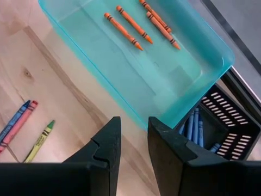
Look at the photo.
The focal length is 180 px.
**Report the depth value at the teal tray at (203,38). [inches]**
around 12.0 in

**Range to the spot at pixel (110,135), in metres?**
around 0.079 m

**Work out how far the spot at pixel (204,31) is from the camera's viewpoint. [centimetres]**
around 29.6 cm

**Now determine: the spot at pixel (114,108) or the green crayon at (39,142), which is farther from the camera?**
the spot at pixel (114,108)

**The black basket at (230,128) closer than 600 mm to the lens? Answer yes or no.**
yes

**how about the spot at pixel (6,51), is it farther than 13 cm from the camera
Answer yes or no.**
yes

